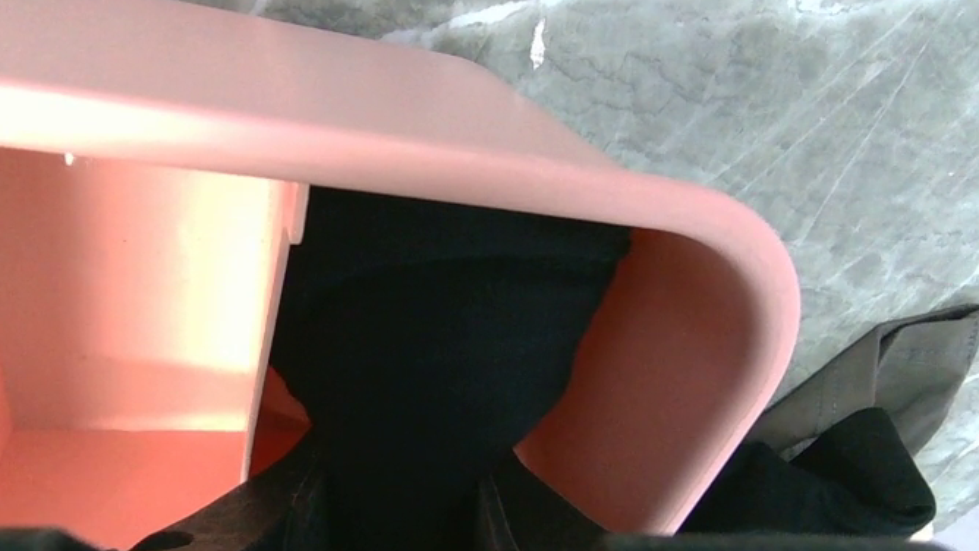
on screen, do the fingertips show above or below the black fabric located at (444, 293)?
below

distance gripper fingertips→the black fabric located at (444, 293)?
0.06 m

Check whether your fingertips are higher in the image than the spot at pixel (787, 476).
yes

